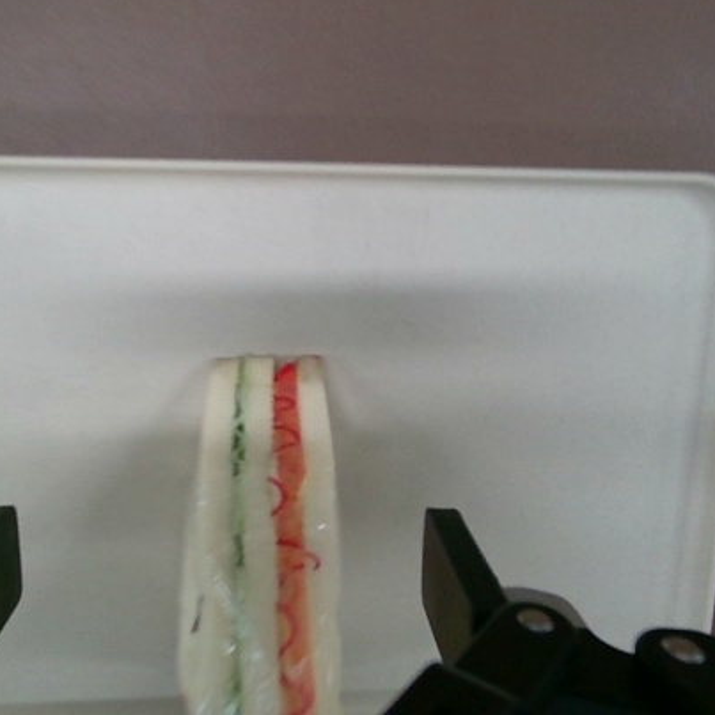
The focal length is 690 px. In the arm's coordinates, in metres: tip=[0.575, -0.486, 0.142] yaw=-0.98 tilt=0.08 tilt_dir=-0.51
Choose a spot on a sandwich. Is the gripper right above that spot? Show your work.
Sandwich: pixel (259, 547)
Going straight down, the gripper lands at: (225, 392)
Gap right in the image ≈ 0.011 m
Gap up in the image ≈ -0.036 m
Image right, in the arm's axes = (cos(yaw), sin(yaw)) = (cos(-0.98), sin(-0.98)) = (0.557, -0.830)
Image up, in the arm's axes = (-sin(yaw), cos(yaw)) = (0.830, 0.557)
Move = gap right × image right + gap up × image up = 0.011 × (0.557, -0.830) + (-0.036) × (0.830, 0.557) = (-0.024, -0.029) m
Target = tip + move = (0.575, -0.486) + (-0.024, -0.029) = (0.551, -0.515) m
Length of the move = √((-0.024)² + (-0.029)²) = 0.038 m
Lined up (within 0.02 m)? 0.038 ≥ 0.02, so no
